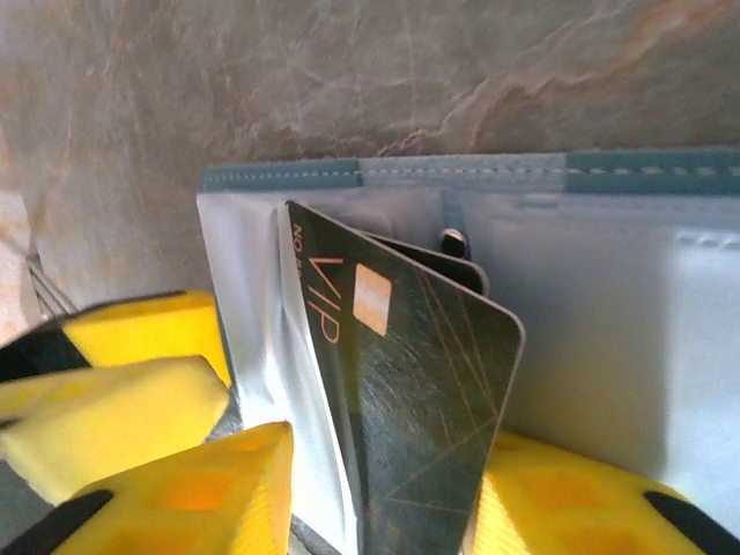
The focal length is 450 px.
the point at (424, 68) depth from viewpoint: 0.082 meters.
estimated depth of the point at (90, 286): 0.326 meters.
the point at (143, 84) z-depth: 0.169 meters.
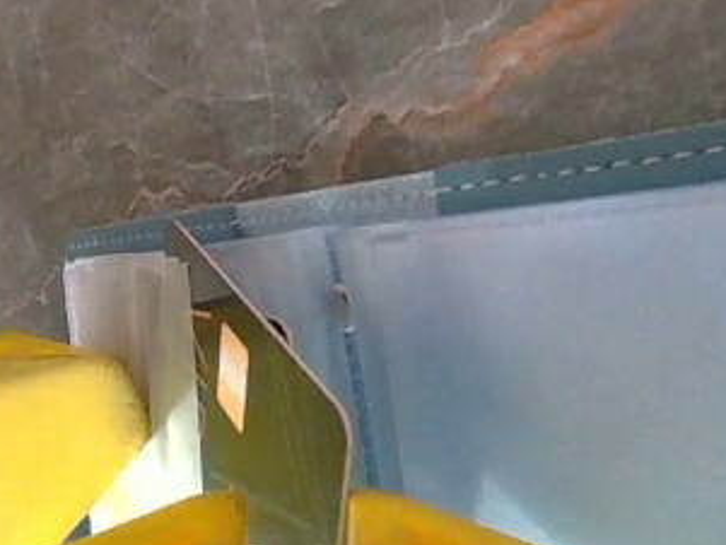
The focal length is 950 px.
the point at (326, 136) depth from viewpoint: 0.127 meters.
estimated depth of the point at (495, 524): 0.116 meters.
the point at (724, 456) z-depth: 0.095 meters.
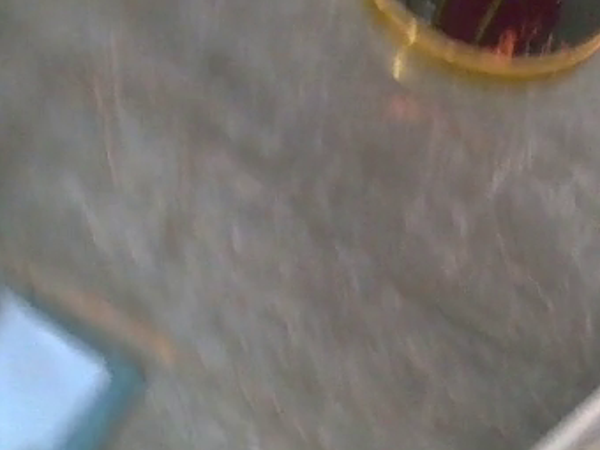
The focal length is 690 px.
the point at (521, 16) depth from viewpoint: 0.360 meters.
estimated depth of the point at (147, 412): 0.292 meters.
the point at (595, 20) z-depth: 0.363 meters.
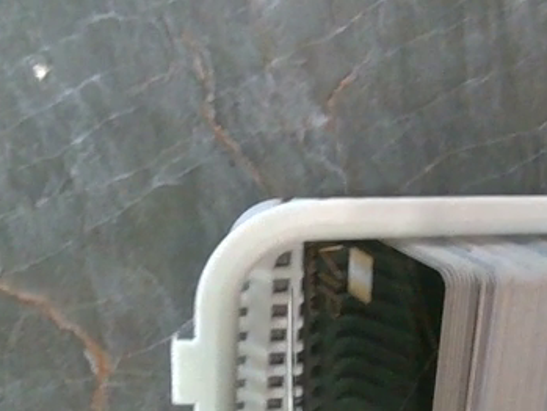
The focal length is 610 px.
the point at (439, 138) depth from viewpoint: 0.160 meters.
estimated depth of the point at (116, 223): 0.149 meters.
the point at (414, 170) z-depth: 0.161 meters.
